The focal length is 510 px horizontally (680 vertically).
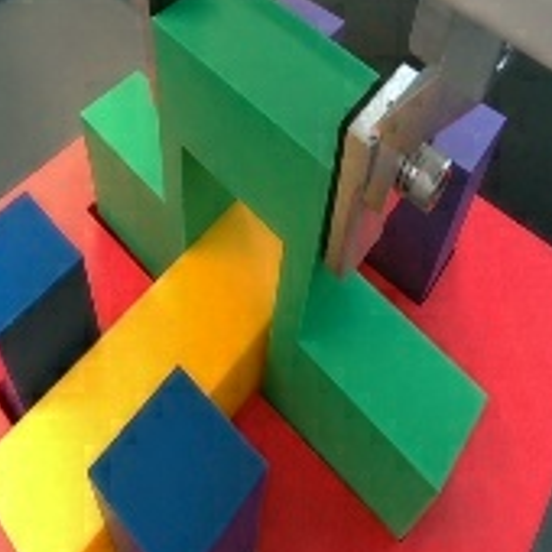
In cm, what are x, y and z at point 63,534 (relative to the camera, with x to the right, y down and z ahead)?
(-5.6, 5.2, 13.1)

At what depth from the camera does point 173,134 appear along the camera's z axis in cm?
14.7

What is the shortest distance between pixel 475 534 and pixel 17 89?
13.42 inches

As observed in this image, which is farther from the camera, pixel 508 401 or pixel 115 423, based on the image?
pixel 508 401

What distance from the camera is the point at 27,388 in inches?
5.82

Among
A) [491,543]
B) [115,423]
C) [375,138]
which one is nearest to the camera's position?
[375,138]

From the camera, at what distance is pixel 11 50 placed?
0.362m

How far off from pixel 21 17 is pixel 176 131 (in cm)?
31.9

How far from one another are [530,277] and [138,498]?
186 mm

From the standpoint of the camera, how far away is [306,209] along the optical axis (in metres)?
0.120

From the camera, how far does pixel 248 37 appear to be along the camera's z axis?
12.9 cm

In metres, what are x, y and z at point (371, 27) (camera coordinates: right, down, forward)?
(0.062, -0.121, 0.332)

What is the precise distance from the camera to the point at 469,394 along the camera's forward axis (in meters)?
0.150

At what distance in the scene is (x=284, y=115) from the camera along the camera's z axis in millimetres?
116

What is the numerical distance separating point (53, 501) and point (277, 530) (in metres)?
0.070

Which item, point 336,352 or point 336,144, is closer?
point 336,144

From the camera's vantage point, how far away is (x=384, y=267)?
217 millimetres

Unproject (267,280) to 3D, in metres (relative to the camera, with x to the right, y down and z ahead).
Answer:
(-0.003, 0.001, 0.178)

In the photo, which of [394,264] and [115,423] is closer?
[115,423]

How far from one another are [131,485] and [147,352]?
0.051 meters

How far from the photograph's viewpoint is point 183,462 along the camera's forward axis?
4.54 inches

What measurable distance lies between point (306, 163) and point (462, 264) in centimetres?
13.6

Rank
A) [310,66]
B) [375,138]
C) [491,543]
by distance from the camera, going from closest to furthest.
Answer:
[375,138], [310,66], [491,543]
